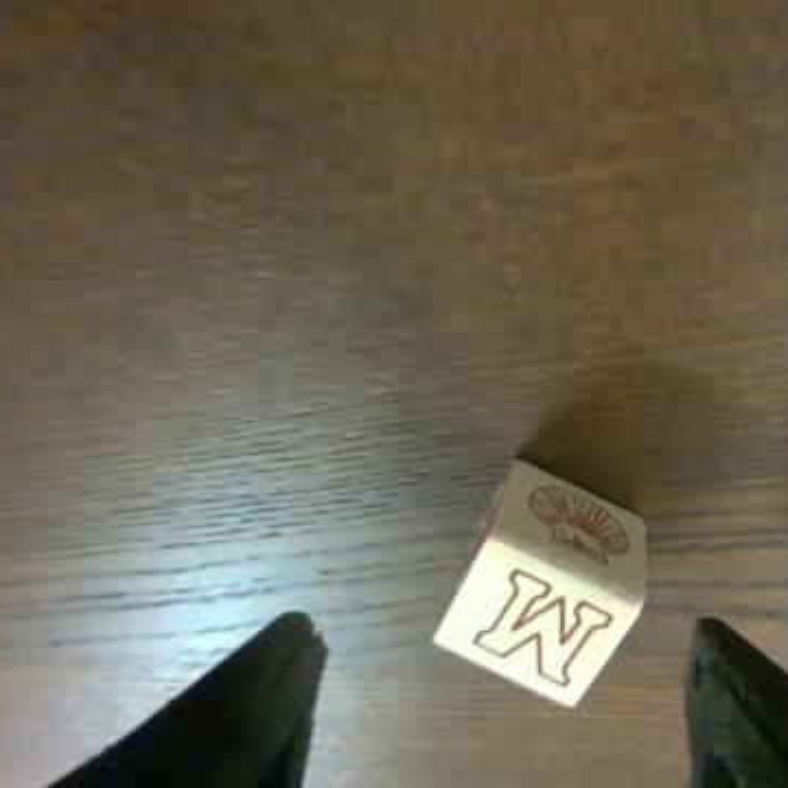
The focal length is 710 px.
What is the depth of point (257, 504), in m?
0.167
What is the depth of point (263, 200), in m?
0.140
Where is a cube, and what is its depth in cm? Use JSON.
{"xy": [550, 592], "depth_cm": 12.4}
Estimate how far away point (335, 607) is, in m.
0.174
